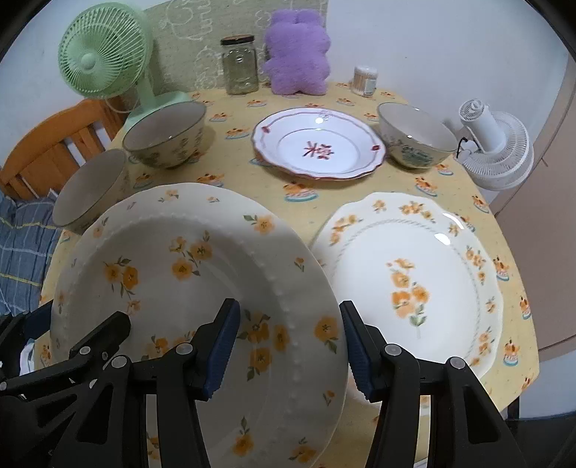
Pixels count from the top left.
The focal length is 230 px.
What distance separates the spot at pixel column 257, row 354 from the camera?
10.7 centimetres
More than 40 centimetres between the camera and the spot at pixel column 291, row 220? Reply YES or NO.
NO
Checking: how far is the spot at pixel column 356, row 274 from my camera right now?
19.9 centimetres
